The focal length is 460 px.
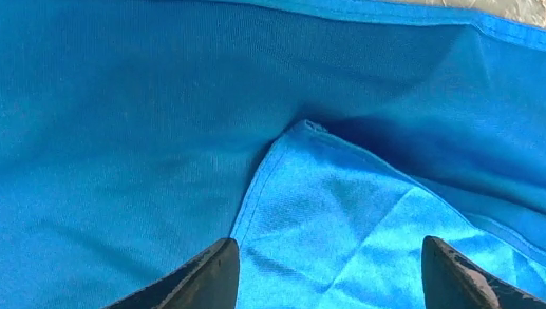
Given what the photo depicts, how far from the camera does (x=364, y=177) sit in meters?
0.188

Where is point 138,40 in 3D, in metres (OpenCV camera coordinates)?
(-0.039, -0.033, 0.144)

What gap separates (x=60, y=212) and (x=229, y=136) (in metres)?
0.060

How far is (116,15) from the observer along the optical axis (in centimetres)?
14.0

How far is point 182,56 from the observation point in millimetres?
150

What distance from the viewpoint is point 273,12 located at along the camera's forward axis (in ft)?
0.503

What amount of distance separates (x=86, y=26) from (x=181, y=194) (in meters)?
0.061

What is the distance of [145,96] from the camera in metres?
0.151

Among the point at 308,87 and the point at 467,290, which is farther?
the point at 308,87

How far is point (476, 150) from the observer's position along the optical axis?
7.91 inches

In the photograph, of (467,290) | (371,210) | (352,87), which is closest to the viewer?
(467,290)

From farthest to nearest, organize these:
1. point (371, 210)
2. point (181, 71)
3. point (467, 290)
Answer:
point (371, 210) → point (181, 71) → point (467, 290)

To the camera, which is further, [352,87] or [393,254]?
[393,254]

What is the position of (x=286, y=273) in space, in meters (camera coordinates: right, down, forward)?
(0.006, 0.052, 0.196)

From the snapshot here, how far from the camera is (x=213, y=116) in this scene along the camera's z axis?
16.0 centimetres

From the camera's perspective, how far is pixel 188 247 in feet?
0.577

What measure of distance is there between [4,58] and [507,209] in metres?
0.219

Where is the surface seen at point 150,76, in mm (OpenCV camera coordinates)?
(-37, -24, 149)

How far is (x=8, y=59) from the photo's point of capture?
0.446ft

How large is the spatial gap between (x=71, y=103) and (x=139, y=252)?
0.190ft

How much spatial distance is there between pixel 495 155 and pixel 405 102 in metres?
0.062

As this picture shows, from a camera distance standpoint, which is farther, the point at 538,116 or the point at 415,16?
the point at 538,116
